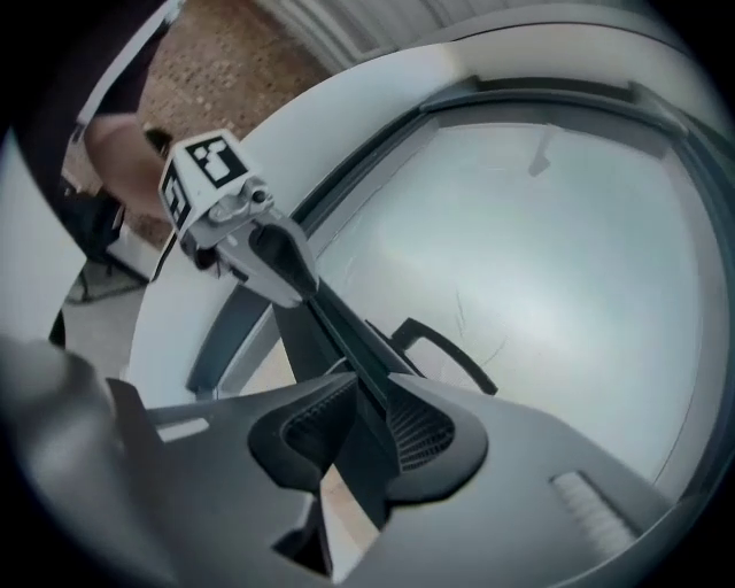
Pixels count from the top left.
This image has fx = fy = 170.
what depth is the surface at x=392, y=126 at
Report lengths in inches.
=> 18.1 in
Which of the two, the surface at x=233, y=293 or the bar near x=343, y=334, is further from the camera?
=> the surface at x=233, y=293
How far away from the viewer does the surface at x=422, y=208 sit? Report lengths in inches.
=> 13.1 in
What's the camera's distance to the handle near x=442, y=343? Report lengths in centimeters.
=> 18.6 cm
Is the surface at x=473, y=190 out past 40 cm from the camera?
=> no
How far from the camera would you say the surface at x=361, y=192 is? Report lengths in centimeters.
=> 46.6 cm
